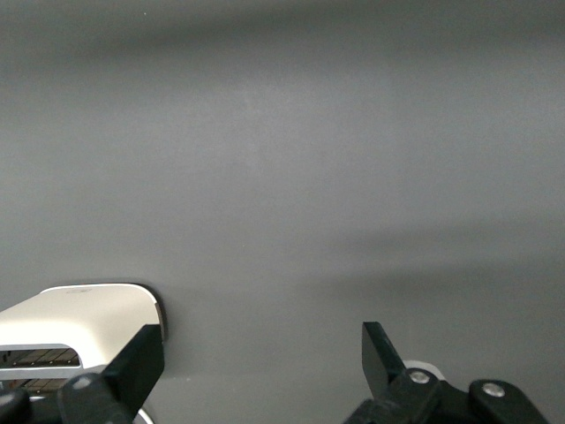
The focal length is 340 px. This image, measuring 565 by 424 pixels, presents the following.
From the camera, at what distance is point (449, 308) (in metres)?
0.521

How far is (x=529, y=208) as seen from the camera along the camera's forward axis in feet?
1.593

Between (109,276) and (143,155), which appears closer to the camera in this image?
(143,155)

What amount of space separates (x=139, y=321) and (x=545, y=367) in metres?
0.618

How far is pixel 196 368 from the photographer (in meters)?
0.592

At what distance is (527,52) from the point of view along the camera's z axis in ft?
1.497

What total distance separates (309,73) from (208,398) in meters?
0.564

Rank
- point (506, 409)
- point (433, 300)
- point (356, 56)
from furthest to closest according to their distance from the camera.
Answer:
point (433, 300) > point (356, 56) > point (506, 409)

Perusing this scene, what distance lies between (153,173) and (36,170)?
0.686 feet

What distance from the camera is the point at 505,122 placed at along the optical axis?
1.550 ft

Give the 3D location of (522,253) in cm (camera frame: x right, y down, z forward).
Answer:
(34.6, 5.4, 49.5)

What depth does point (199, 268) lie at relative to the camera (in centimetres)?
56.2

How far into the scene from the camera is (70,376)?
17.31 inches

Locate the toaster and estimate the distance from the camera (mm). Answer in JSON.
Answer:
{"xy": [75, 322], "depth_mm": 436}

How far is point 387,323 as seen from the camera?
0.536 metres

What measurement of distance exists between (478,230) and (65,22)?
70.3 centimetres

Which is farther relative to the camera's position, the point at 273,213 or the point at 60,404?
the point at 273,213

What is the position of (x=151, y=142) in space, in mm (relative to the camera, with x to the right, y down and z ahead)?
(-212, -116, 540)
